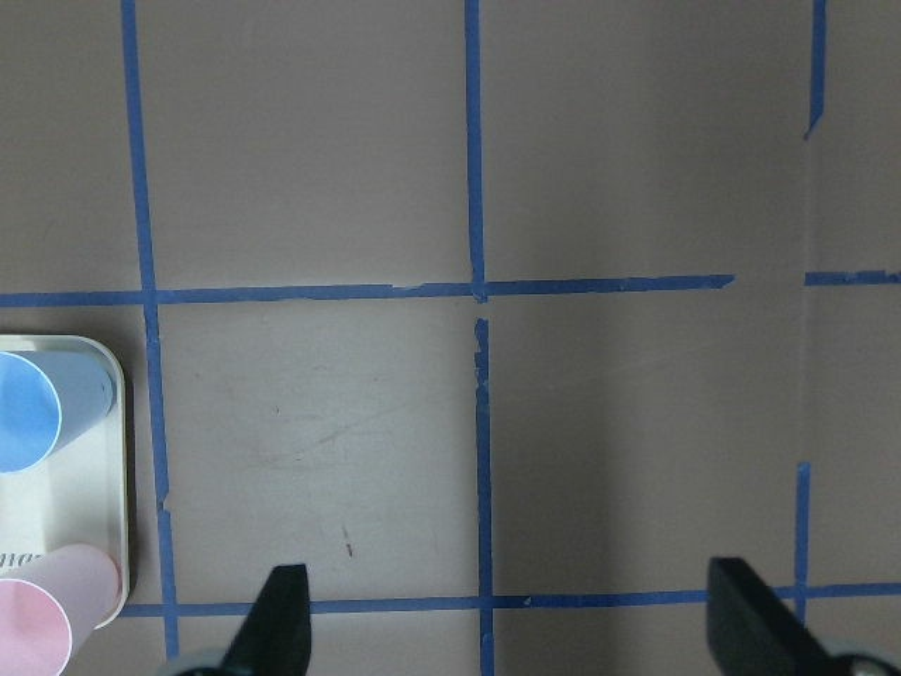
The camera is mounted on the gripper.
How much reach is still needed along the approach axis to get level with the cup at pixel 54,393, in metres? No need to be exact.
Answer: 0.24 m
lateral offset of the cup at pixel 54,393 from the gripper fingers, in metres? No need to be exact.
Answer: left by 0.26 m
